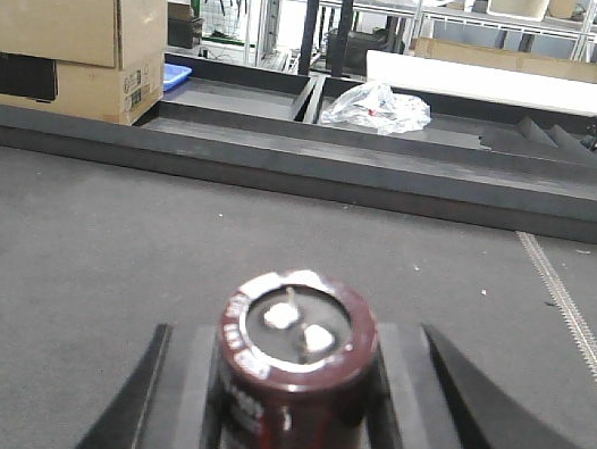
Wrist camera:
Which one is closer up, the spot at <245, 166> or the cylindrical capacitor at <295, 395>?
Of the spot at <245, 166> and the cylindrical capacitor at <295, 395>, the shallower in depth is the cylindrical capacitor at <295, 395>.
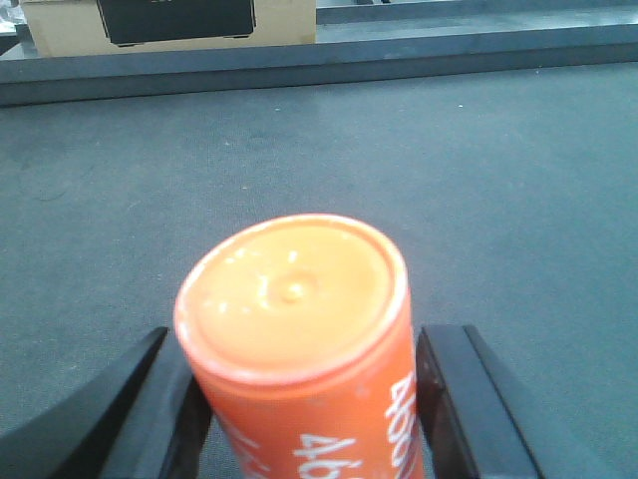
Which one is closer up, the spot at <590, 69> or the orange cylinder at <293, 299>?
Of the spot at <590, 69> and the orange cylinder at <293, 299>, the shallower in depth is the orange cylinder at <293, 299>.
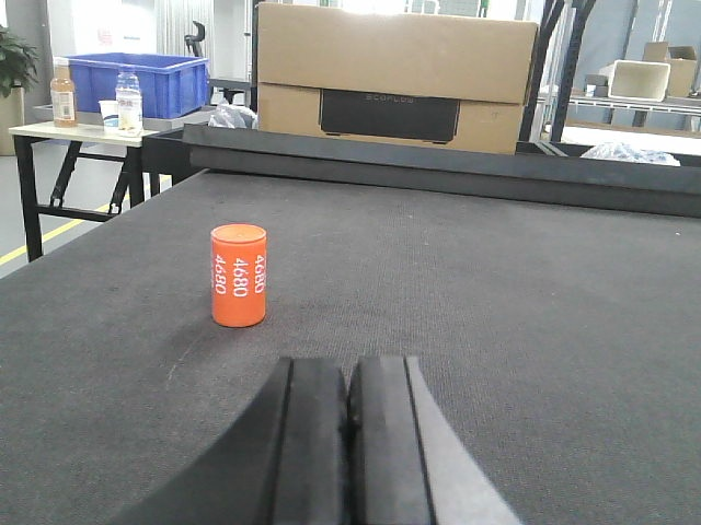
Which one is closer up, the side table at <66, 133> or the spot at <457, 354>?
Of the side table at <66, 133> and the spot at <457, 354>, the shallower in depth is the spot at <457, 354>.
